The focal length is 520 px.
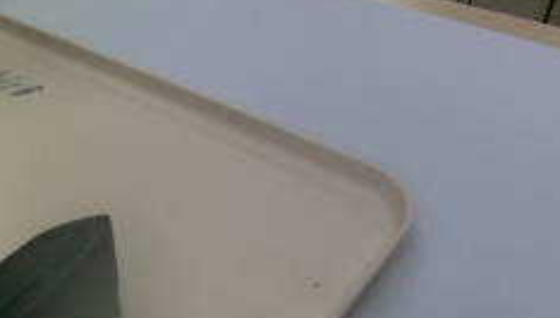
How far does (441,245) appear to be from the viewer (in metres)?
0.23

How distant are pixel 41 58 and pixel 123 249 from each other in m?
0.20

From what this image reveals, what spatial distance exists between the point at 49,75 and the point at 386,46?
0.764 feet

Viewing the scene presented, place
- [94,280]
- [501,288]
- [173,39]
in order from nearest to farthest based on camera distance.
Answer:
[94,280] < [501,288] < [173,39]

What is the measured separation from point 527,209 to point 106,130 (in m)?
0.23

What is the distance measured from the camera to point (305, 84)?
34.3cm

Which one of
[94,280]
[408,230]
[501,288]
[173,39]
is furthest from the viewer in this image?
[173,39]

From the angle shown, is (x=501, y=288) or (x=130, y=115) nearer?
(x=501, y=288)

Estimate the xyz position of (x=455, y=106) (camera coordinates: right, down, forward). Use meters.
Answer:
(0.109, -0.032, 0.320)

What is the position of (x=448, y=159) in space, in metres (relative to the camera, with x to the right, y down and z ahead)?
(0.091, 0.000, 0.276)

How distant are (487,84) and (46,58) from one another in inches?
11.69

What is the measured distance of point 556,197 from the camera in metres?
0.25

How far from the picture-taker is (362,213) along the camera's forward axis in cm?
23.8

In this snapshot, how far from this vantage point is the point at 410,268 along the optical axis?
21.4cm

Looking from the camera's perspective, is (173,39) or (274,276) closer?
(274,276)

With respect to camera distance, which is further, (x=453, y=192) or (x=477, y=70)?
(x=477, y=70)

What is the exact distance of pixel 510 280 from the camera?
20.7cm

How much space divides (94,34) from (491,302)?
13.35 inches

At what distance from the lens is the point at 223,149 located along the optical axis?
0.28 m

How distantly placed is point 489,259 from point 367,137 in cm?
10.3

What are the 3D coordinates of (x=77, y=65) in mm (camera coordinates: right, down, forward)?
(-133, -61, 358)

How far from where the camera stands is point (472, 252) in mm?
221

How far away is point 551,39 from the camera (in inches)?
17.71
